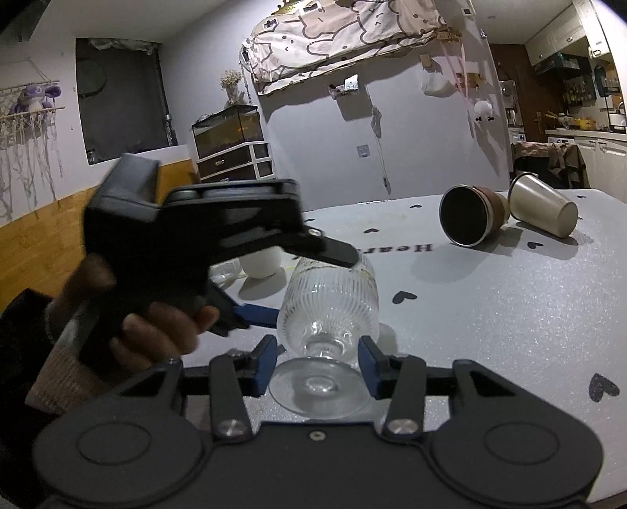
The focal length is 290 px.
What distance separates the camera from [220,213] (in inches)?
5.64

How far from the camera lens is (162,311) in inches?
5.66

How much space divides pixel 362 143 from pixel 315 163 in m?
0.252

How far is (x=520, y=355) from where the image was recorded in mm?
167

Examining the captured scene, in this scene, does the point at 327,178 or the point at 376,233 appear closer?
the point at 376,233

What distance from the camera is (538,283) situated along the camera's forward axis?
0.776 feet

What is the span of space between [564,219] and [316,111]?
1.209 metres

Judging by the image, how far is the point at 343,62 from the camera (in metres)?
1.036

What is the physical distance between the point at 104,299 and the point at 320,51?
1.361 metres

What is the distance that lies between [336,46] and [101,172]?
1.221 meters

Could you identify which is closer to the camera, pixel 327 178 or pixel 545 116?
pixel 327 178

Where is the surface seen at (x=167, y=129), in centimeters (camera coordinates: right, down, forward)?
(-93.7, -87.9, 145.1)

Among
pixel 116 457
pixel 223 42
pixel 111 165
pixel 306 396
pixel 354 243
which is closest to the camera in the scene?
pixel 116 457

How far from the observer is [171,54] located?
4.186 feet

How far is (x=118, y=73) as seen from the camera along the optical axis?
1057 mm

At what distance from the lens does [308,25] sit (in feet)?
3.282

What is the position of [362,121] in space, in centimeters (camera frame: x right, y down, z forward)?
(18.9, -67.7, 118.0)
